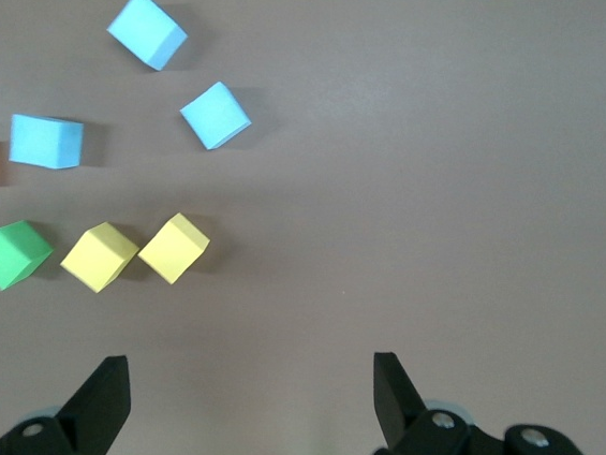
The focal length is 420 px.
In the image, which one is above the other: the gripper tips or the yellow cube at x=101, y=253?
The yellow cube at x=101, y=253 appears above the gripper tips in the image.
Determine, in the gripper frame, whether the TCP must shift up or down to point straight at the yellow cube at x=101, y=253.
It's down.
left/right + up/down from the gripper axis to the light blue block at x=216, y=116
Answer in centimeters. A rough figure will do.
Go 6 centimeters left and 13 centimeters up.
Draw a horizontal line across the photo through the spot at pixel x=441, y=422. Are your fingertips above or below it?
In the photo, the fingertips are above the spot at pixel x=441, y=422.
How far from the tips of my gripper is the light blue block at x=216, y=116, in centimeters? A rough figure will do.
About 40 centimeters straight-line.
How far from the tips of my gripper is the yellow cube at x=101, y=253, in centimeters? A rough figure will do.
About 44 centimeters straight-line.
